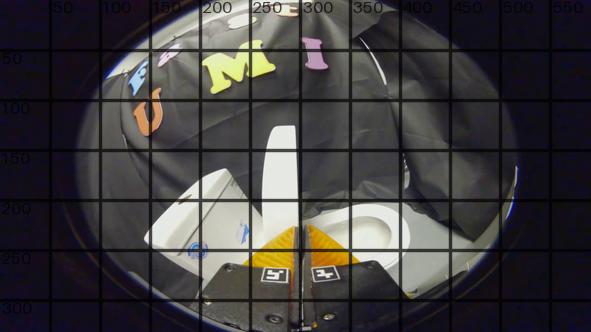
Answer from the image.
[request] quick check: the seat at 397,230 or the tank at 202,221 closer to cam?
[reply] tank
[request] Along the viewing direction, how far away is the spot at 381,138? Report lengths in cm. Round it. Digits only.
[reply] 94
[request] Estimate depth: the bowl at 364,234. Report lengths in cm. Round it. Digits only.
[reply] 49
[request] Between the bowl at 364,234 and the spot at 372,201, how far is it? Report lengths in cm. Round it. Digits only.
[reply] 70
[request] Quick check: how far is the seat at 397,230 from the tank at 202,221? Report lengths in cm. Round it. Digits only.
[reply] 54
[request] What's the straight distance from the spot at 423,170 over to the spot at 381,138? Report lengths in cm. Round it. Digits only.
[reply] 41
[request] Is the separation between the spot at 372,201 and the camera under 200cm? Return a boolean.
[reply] true
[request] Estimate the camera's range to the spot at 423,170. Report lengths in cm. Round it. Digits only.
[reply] 71
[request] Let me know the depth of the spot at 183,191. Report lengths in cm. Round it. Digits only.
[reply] 85
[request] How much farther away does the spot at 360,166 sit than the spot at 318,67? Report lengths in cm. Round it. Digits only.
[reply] 35
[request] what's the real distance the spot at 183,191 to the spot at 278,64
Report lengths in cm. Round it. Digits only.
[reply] 120
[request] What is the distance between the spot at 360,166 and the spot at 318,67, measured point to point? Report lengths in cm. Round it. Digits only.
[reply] 88
